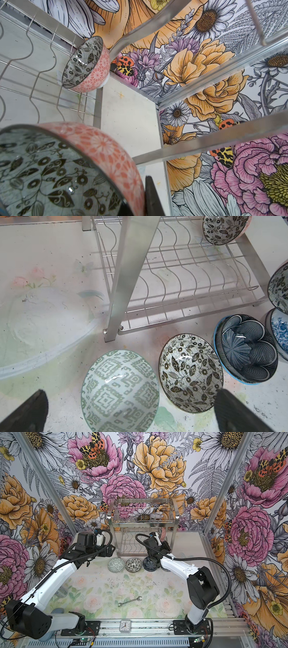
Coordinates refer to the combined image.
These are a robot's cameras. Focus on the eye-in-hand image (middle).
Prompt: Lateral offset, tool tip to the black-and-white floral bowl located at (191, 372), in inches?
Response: Right: 5 inches.

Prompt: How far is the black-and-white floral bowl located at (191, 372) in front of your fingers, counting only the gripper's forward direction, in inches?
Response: Roughly 7 inches.

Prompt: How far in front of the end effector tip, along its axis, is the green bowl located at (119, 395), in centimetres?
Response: Roughly 14 centimetres.

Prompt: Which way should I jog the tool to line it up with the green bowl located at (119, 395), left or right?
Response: Left.

